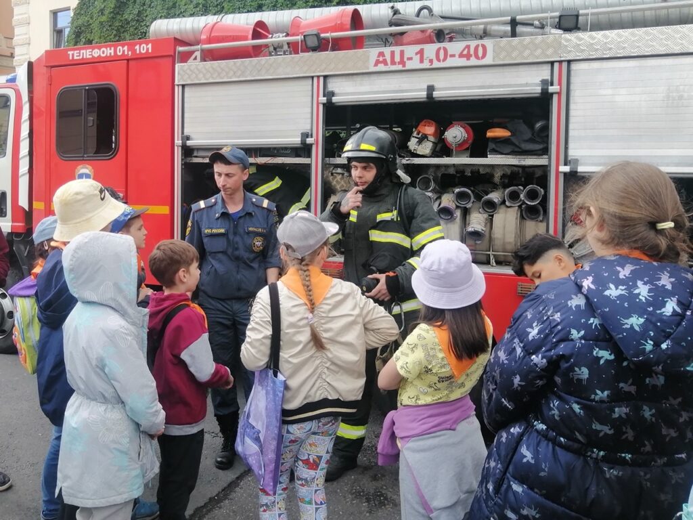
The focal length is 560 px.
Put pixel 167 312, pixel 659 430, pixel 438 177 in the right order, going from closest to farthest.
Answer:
pixel 659 430 < pixel 167 312 < pixel 438 177

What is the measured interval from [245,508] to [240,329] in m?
1.01

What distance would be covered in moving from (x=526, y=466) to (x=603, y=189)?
702 mm

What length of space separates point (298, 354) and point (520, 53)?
2.33 meters

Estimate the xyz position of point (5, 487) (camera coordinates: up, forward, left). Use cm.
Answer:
(-123, 305, 184)

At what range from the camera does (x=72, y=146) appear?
4.98 m

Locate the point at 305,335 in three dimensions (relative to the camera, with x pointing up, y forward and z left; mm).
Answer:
(-283, 2117, 153)

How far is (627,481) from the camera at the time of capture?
1.30m

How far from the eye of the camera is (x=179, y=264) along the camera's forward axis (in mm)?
2516

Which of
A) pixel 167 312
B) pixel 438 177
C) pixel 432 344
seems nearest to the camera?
pixel 432 344

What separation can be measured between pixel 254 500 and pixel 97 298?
1541mm

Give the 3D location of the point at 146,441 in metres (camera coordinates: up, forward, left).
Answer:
(-0.71, 2.22, 0.79)

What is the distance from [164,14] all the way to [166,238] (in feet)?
37.0

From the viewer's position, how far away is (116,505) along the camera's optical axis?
6.93 feet

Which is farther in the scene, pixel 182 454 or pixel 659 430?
pixel 182 454

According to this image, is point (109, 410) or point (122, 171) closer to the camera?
point (109, 410)

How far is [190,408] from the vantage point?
2488 millimetres

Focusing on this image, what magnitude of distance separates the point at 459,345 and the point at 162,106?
3.48 m

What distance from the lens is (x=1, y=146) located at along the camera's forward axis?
5.45 m

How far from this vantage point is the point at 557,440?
1353 mm

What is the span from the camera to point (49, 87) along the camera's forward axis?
497 centimetres

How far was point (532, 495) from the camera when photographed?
1382 millimetres
